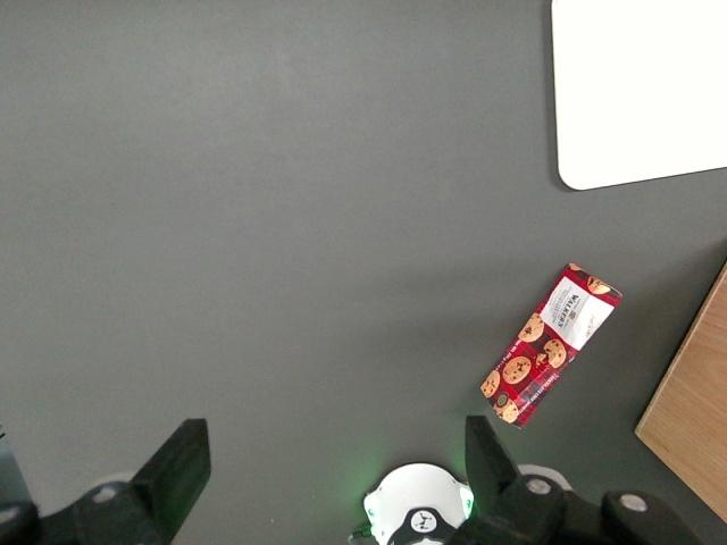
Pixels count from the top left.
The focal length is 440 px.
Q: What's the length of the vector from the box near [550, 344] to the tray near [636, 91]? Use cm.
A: 35.6 cm.
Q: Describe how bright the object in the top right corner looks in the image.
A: Very bright, overexposed white
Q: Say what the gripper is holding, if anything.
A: Nothing
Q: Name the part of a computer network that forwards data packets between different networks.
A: A router
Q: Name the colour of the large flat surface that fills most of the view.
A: Grey
